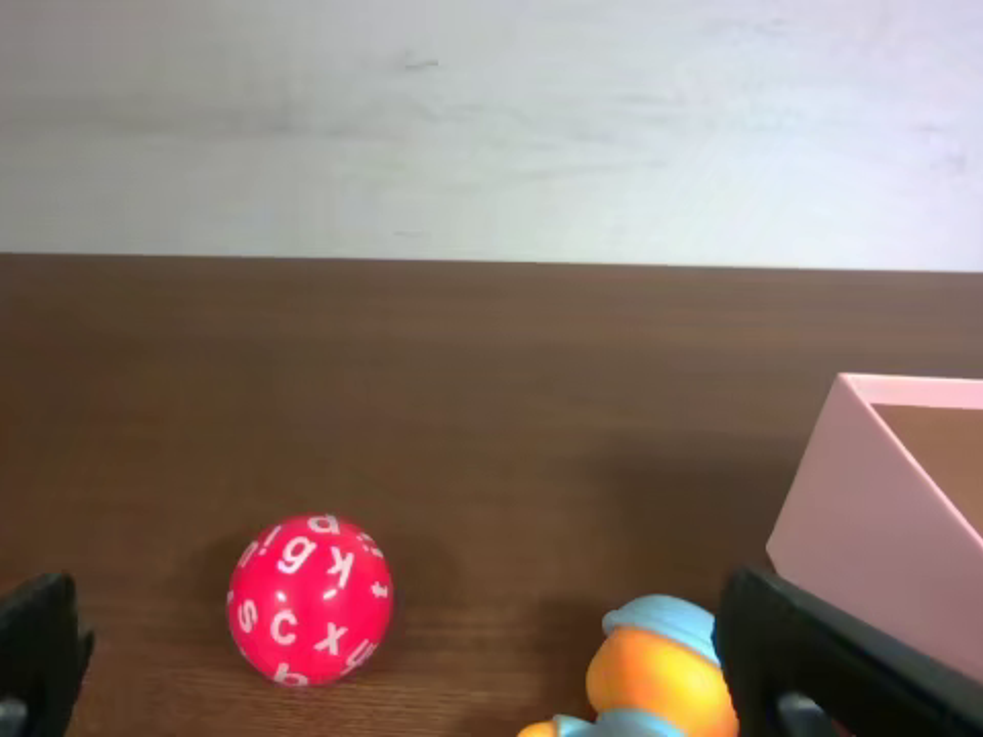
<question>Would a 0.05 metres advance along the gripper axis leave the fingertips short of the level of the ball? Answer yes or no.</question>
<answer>Yes</answer>
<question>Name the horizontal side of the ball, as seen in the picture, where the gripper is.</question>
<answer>Right</answer>
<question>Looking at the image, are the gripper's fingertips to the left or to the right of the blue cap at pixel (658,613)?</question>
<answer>Left</answer>
